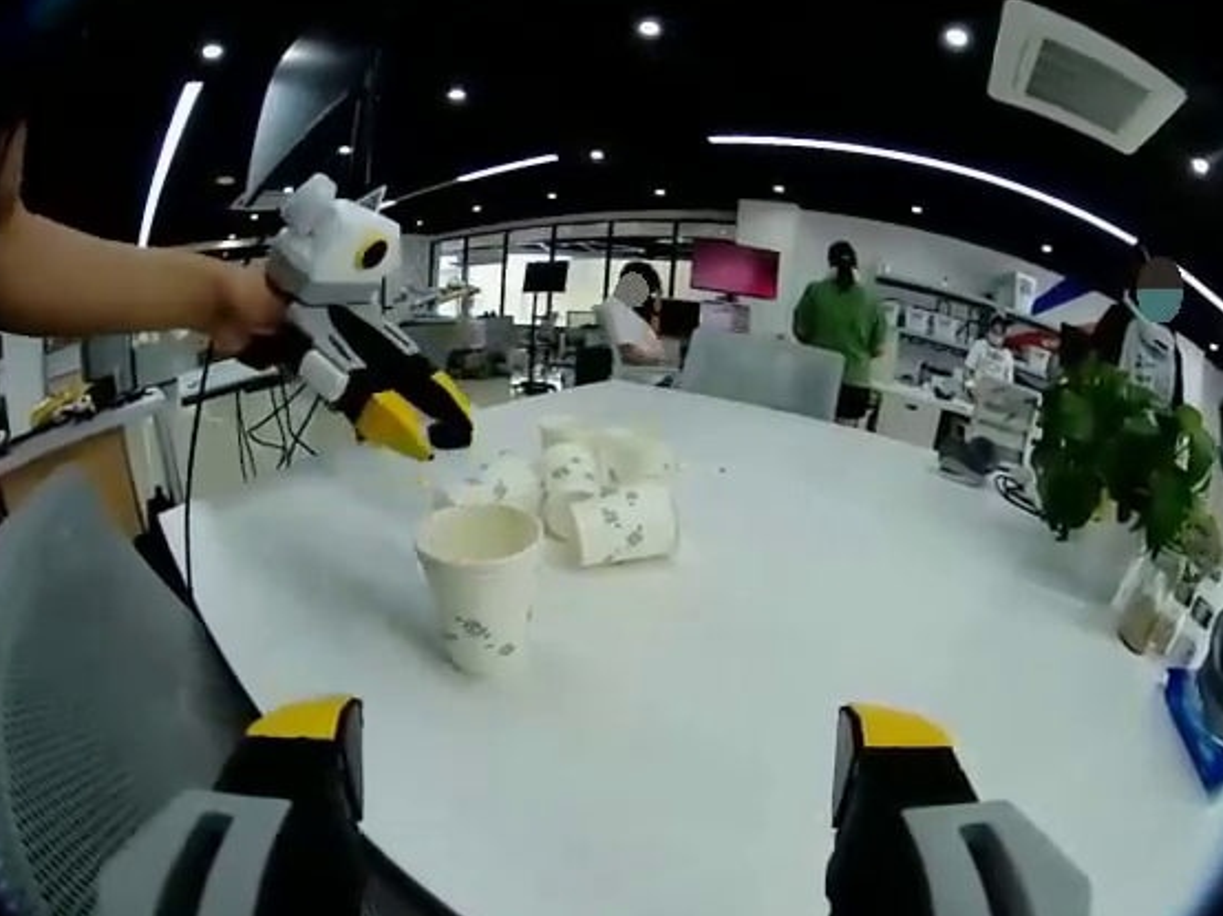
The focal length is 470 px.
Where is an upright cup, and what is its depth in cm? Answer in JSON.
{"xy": [480, 588], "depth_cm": 23.3}
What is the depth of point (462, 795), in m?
0.183
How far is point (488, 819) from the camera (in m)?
0.172
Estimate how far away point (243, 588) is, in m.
0.306
